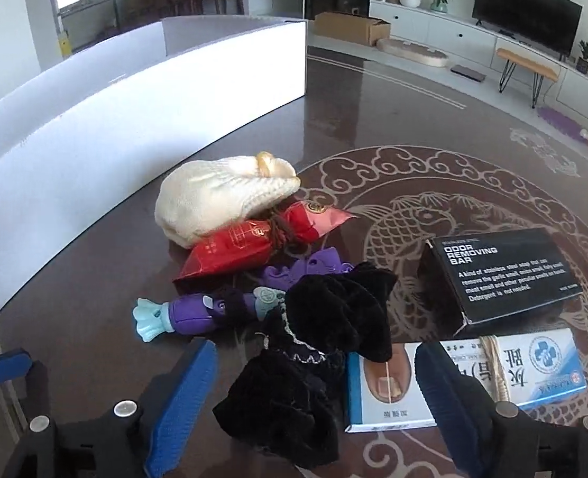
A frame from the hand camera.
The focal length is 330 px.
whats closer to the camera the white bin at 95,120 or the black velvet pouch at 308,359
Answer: black velvet pouch
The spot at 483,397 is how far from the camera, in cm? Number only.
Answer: 6.8
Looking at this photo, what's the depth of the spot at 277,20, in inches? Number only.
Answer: 12.4
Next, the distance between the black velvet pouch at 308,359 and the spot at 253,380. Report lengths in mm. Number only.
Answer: 24
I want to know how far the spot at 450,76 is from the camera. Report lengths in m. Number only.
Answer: 1.948
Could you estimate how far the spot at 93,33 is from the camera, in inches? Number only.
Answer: 142.4
